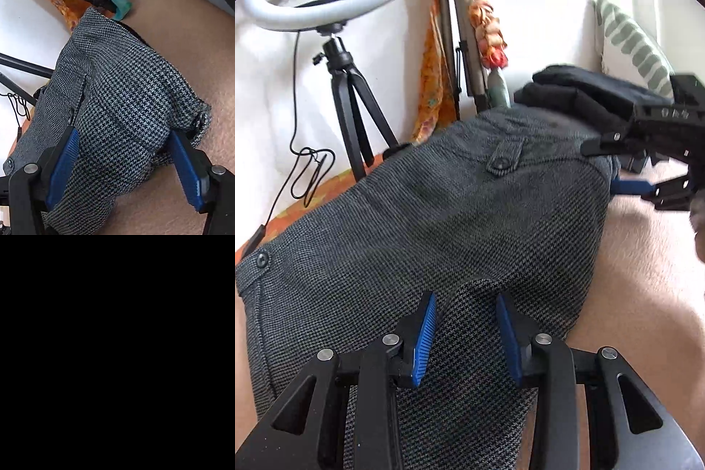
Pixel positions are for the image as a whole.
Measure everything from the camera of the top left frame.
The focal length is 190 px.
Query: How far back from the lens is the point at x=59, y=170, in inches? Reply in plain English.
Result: In camera coordinates, the point at x=59, y=170 has a depth of 3.3 in.
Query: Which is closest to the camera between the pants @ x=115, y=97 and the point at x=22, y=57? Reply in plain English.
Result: Between the pants @ x=115, y=97 and the point at x=22, y=57, the lens is nearest to the pants @ x=115, y=97.
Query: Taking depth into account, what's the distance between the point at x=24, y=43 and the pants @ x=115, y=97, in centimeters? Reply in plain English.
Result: The point at x=24, y=43 and the pants @ x=115, y=97 are 33.9 cm apart.
